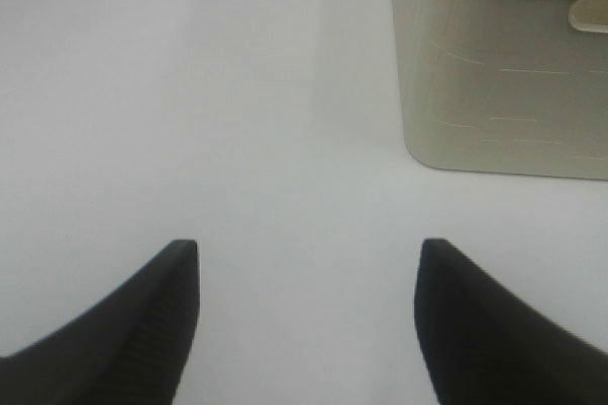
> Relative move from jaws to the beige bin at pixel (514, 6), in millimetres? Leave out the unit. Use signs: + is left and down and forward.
(-129, -39, 214)
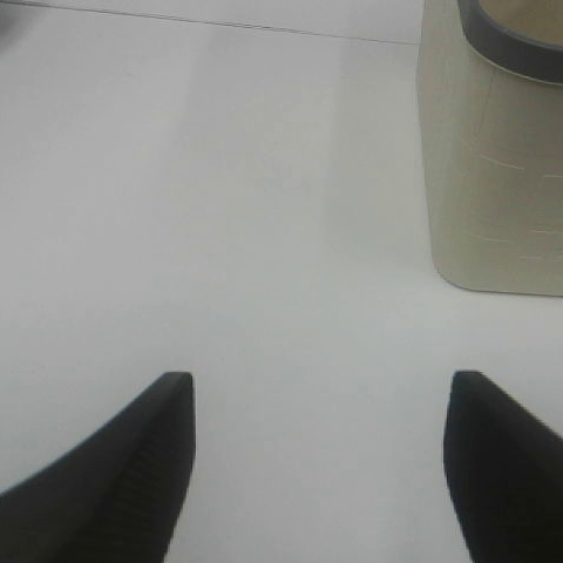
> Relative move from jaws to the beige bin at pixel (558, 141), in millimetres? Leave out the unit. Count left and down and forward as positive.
(-137, -17, 227)
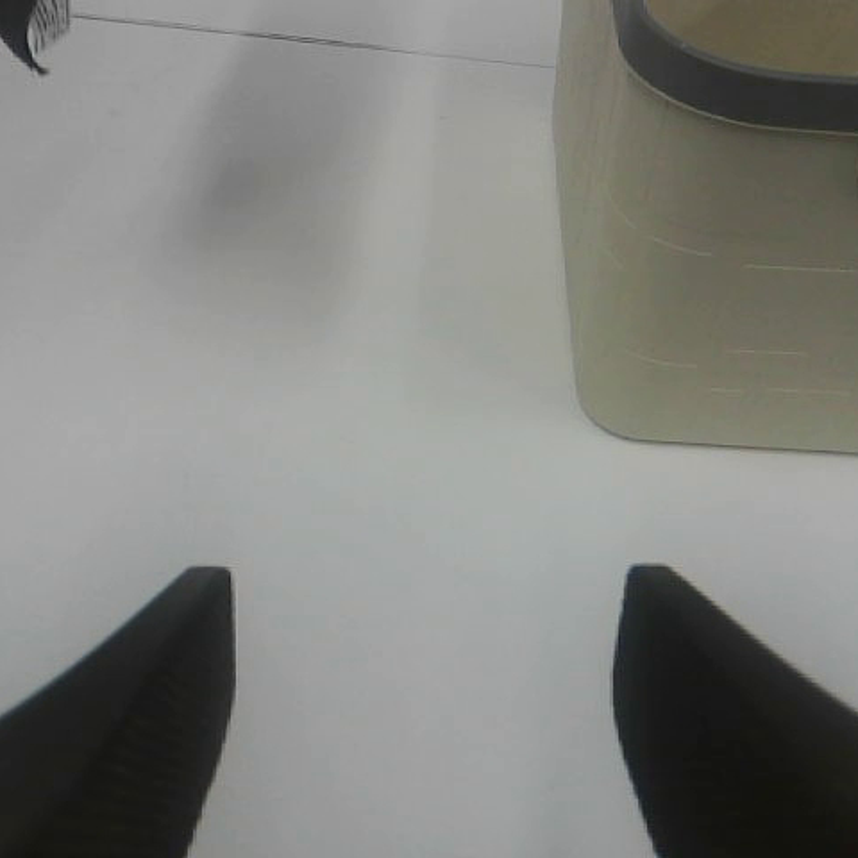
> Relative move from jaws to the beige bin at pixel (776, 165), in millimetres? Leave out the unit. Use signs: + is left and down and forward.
(-126, -36, 217)
